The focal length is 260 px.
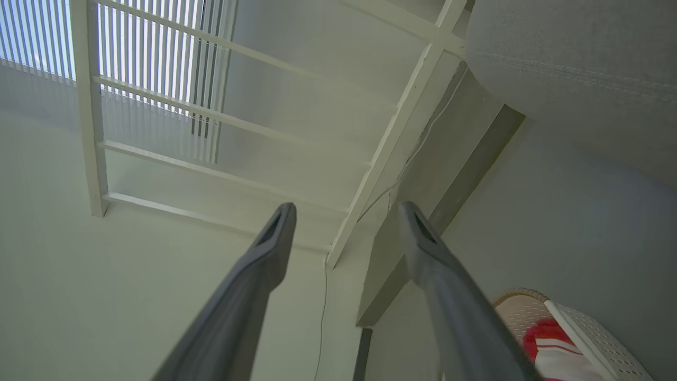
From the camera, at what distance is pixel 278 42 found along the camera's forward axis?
2.762 ft

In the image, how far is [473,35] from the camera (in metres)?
0.342

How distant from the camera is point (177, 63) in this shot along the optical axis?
0.763 metres

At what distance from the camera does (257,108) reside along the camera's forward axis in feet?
3.113

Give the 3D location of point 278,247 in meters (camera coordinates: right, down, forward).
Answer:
(-0.020, 0.020, 0.088)

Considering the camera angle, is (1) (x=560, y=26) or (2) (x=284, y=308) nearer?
(1) (x=560, y=26)

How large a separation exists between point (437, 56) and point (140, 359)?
1.270 m

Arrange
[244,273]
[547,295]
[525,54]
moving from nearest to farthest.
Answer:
1. [244,273]
2. [525,54]
3. [547,295]

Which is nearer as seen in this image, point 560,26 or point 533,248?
point 560,26

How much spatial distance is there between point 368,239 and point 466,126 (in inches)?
23.95

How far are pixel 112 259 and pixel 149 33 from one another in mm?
737

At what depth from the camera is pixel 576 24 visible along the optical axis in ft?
0.621

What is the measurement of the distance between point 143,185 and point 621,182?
1.279 metres

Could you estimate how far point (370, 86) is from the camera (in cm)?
93.3

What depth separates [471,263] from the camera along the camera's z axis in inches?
25.96

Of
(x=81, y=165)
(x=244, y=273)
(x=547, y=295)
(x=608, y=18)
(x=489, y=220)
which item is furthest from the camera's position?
(x=81, y=165)

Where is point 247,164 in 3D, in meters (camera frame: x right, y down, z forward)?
(-0.371, -0.097, 1.051)

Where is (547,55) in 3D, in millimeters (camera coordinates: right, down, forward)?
(184, -117, 221)

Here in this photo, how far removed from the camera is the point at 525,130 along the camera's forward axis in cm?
61.1

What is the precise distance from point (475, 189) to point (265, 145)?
0.758 metres

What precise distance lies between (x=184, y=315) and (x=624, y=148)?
43.49 inches

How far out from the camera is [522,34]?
248 mm

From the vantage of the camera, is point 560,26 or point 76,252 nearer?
point 560,26
